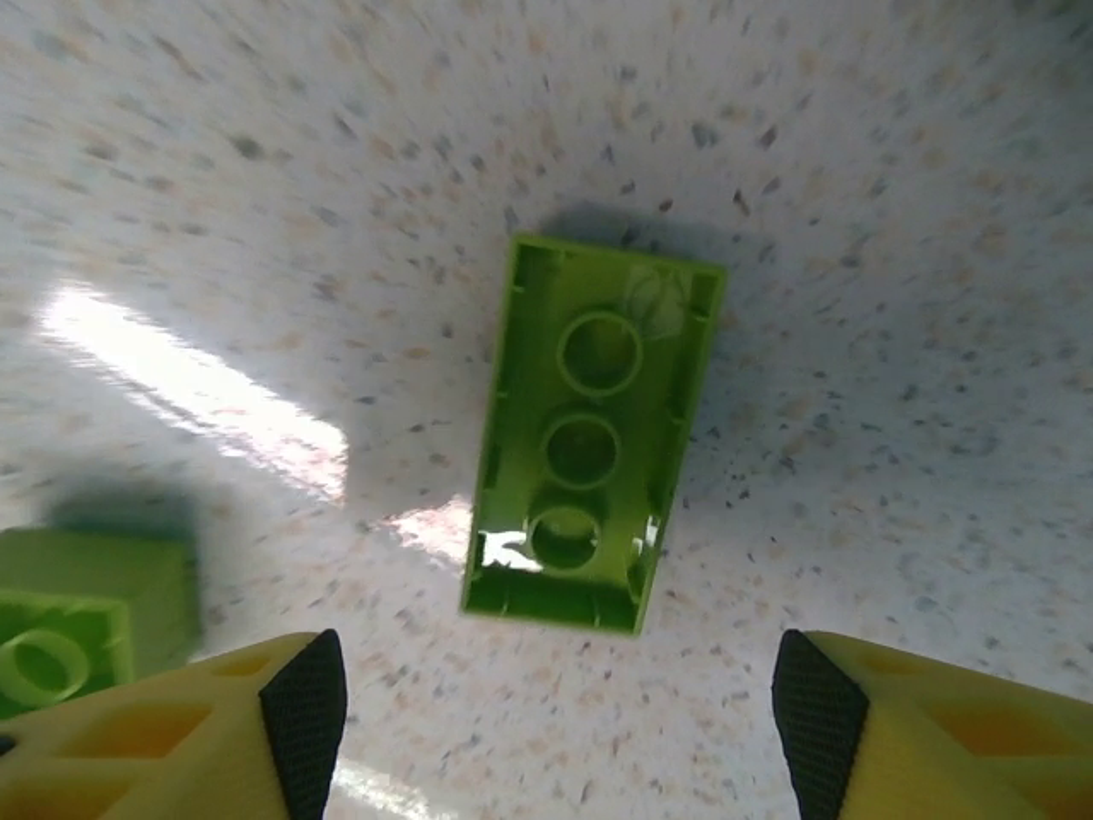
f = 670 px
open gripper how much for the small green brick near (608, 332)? Approximately 3.2 cm
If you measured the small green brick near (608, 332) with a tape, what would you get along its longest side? Approximately 6.3 cm
